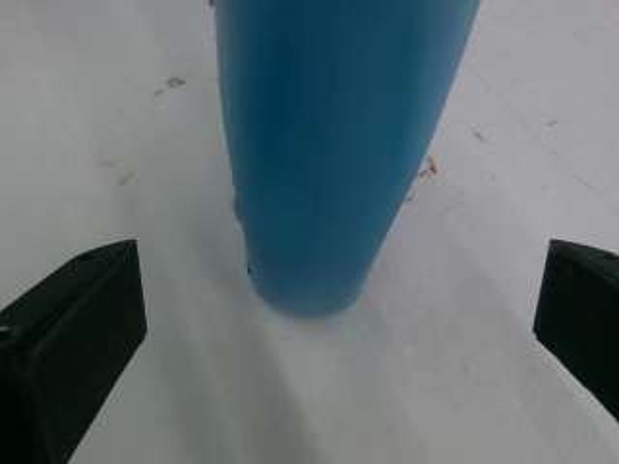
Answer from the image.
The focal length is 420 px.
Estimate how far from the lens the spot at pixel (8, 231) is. 0.170 m.
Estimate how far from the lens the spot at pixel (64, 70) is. 0.209 m.
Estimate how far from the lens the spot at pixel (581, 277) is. 0.084 m.
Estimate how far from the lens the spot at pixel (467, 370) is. 0.152 m.
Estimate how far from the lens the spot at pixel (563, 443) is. 0.142 m.
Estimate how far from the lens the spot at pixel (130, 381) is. 0.146 m.
